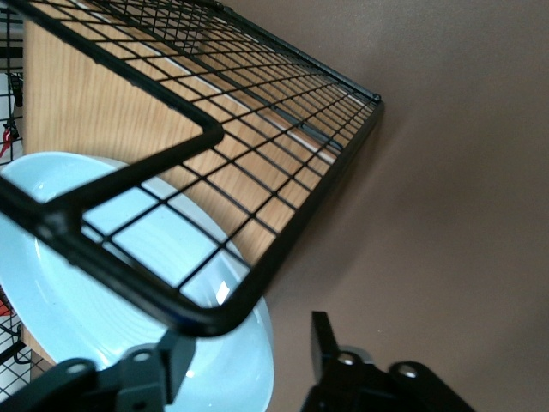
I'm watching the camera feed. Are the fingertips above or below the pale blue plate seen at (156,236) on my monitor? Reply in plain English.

The fingertips appear below the pale blue plate seen at (156,236) in the image.

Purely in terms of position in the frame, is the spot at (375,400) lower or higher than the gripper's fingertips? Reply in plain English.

The spot at (375,400) is lower in the frame.

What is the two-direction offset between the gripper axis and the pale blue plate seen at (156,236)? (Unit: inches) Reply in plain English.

In the end effector's frame, pointing the fingers straight at the pale blue plate seen at (156,236) calls for a shift of 1.9 in left and 1.8 in up.

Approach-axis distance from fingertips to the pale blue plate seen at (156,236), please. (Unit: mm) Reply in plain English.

The axial distance from the jaws to the pale blue plate seen at (156,236) is 6 mm.

